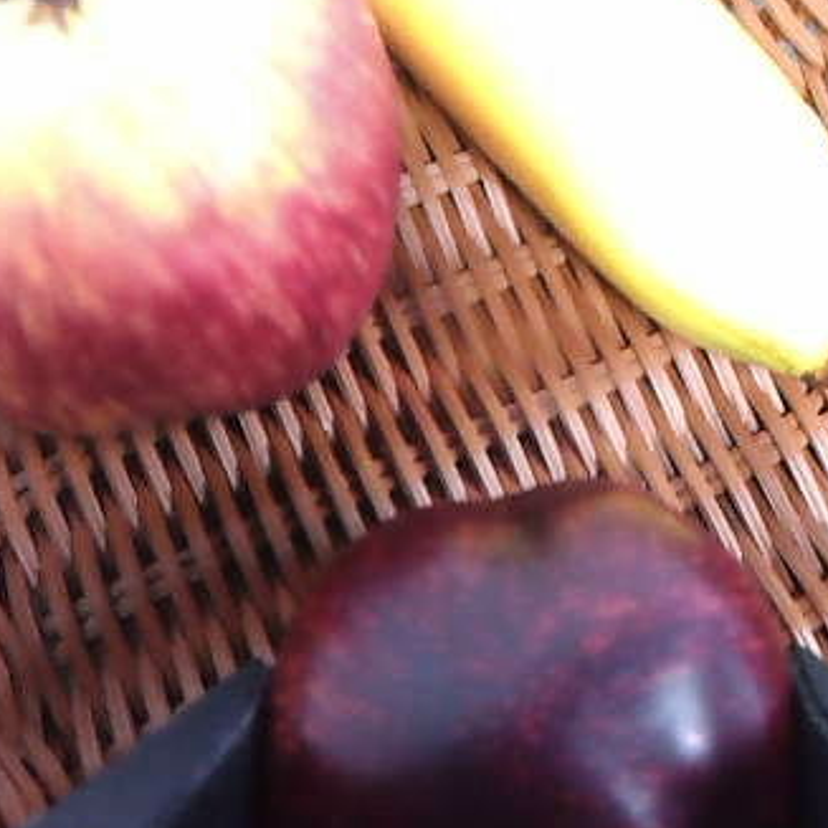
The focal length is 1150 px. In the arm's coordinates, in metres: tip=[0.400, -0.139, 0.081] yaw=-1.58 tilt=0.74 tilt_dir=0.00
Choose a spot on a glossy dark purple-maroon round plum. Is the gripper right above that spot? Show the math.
Glossy dark purple-maroon round plum: pixel (527, 740)
Spot straight below the gripper: (542, 688)
Offset right in the image ≈ -0.001 m
Offset up in the image ≈ -0.007 m
Image right, in the arm's axes = (cos(yaw), sin(yaw)) = (cos(-1.58), sin(-1.58)) = (-0.009, -1.000)
Image up, in the arm's axes = (-sin(yaw), cos(yaw)) = (1.000, -0.009)
Move = offset right × image right + offset up × image up = -0.001 × (-0.009, -1.000) + (-0.007) × (1.000, -0.009) = (-0.007, 0.001) m
New position = tip + move = (0.400, -0.139) + (-0.007, 0.001) = (0.393, -0.138) m
Distance to move = √((-0.007)² + 0.001²) = 0.007 m
Lined up (within 0.02 m)? 0.007 < 0.02, so yes
